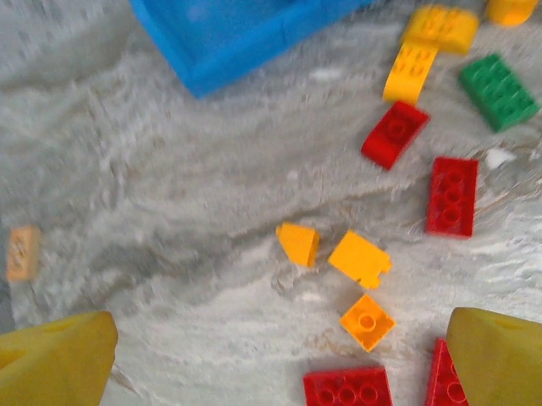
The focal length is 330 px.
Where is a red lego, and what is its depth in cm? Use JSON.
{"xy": [400, 126], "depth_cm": 29.2}
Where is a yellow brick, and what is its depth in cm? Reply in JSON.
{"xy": [446, 29], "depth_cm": 30.1}
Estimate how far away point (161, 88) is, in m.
0.401
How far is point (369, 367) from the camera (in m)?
0.269
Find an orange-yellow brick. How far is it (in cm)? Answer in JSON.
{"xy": [366, 320], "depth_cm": 26.1}
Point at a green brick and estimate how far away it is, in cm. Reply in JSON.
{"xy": [495, 90], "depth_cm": 27.6}
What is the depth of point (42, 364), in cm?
6.6
